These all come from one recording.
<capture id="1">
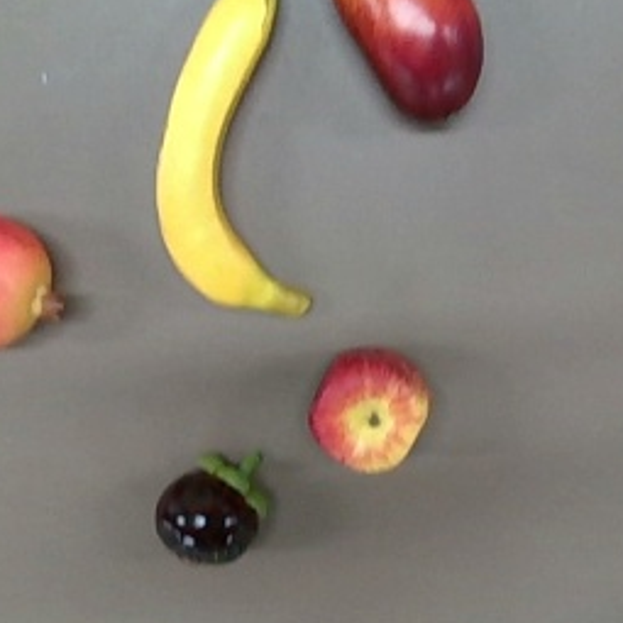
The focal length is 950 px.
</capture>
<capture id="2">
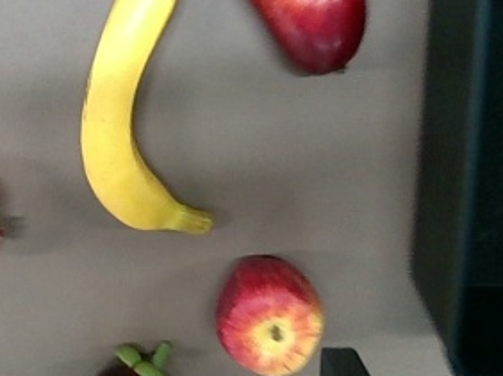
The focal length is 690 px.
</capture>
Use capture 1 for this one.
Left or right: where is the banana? Left.
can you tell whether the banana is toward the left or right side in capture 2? Left.
